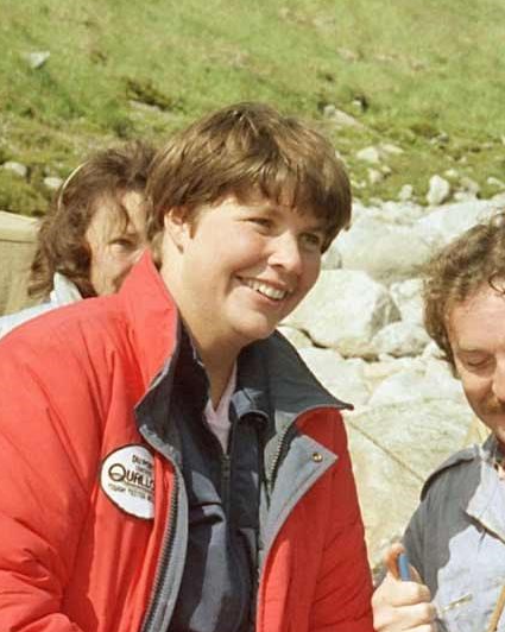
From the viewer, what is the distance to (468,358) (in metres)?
2.93

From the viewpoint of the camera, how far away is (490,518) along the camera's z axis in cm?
291

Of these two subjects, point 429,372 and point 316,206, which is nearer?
point 316,206

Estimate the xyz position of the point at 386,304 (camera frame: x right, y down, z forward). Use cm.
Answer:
(114, -10, 1078)

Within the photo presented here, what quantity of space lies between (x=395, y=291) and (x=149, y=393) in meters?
9.77

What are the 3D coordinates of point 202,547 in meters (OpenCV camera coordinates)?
(-0.10, 0.47, 2.59)

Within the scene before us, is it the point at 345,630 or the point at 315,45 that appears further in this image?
the point at 315,45

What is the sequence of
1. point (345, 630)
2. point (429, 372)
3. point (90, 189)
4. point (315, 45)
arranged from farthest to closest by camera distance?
point (315, 45), point (429, 372), point (90, 189), point (345, 630)

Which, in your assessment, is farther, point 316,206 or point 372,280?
point 372,280

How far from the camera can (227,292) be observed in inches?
109

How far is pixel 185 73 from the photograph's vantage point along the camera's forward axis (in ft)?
84.3

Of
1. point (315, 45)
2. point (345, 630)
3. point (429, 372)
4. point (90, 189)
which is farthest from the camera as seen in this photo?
point (315, 45)

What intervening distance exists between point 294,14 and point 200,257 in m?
31.7

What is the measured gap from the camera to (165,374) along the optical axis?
2.57m

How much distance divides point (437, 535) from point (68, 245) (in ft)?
5.39

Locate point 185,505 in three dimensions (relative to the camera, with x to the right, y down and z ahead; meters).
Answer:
(-0.13, 0.38, 2.53)

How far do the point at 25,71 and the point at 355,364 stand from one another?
42.7 feet

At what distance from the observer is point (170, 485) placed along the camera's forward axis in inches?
99.0

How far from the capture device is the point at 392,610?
2.80 meters

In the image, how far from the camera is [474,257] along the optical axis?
2977 mm

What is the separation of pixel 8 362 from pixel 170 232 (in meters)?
0.55

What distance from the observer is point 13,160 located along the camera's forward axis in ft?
49.9

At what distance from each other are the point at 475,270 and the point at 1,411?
1.16 m
